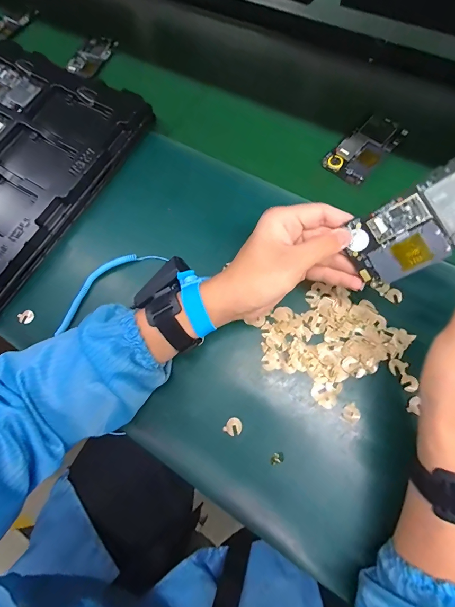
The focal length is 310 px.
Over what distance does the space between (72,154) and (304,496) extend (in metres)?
0.513

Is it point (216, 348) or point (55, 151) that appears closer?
point (216, 348)

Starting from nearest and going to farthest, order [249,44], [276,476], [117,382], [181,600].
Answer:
1. [117,382]
2. [276,476]
3. [181,600]
4. [249,44]

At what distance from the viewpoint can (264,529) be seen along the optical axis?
12.71 inches

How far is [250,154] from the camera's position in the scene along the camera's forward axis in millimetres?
578

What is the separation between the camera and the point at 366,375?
0.350 m

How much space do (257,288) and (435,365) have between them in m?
0.152

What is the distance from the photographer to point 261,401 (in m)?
0.355

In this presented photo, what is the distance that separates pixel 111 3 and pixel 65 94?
1.410 ft

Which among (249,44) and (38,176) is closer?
(38,176)

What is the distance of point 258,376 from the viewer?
0.360 meters

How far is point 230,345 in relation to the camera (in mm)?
370

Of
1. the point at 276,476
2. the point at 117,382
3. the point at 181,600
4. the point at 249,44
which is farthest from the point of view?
the point at 249,44

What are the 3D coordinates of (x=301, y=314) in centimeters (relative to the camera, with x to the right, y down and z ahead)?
(8.8, 1.2, 37.3)

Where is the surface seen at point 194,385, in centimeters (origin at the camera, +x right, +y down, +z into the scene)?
(-3.7, 9.1, 36.2)

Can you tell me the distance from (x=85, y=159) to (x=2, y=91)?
8.72 inches

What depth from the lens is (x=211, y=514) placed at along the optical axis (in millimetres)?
983

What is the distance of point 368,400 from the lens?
34.4 cm

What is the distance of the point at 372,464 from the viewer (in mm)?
326

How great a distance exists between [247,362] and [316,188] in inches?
17.22

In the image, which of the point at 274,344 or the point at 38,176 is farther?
the point at 38,176

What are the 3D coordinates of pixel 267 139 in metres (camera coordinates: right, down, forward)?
(0.076, -0.309, 0.572)

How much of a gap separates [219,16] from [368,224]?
700mm
